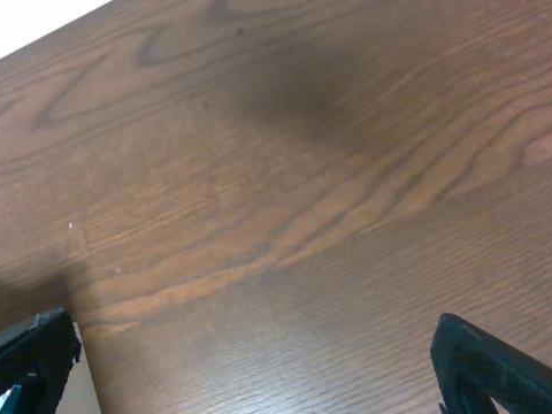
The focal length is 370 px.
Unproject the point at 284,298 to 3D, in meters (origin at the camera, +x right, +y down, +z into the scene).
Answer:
(0.007, 0.079, 0.326)

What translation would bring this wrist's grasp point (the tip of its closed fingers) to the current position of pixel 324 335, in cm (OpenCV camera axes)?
(4.8, 7.3, 22.2)

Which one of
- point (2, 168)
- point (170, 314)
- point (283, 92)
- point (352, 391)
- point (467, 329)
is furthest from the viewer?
point (2, 168)

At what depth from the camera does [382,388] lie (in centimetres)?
30.4

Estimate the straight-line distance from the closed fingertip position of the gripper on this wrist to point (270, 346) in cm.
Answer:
24.1

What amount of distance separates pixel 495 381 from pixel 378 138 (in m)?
0.287

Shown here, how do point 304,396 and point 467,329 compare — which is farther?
point 304,396

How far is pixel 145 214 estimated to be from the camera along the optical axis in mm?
357

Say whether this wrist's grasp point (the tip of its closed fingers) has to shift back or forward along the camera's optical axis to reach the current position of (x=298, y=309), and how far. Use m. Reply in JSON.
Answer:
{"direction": "forward", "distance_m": 0.228}

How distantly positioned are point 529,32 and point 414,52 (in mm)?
96

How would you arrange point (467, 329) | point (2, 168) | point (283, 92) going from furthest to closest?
point (2, 168), point (283, 92), point (467, 329)

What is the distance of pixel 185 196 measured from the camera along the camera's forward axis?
355mm

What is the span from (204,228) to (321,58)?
7.83 inches

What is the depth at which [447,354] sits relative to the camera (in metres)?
0.092

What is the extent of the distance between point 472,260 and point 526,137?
11.4cm

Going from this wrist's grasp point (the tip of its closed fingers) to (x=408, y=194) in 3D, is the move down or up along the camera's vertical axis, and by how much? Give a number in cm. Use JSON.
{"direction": "up", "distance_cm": 4.5}

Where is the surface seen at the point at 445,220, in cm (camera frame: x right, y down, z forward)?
(14.1, 1.1, 32.2)

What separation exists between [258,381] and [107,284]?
16.8cm

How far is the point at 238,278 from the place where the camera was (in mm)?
334

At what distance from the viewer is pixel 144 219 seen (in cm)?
35.6

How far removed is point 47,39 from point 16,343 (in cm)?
45.7

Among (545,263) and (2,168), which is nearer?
(545,263)

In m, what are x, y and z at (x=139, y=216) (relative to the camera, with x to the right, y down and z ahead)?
(-0.134, 0.010, 0.357)

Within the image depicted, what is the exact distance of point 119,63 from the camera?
0.393 metres

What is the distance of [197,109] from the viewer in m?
0.370

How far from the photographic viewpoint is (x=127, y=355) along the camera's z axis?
334 millimetres
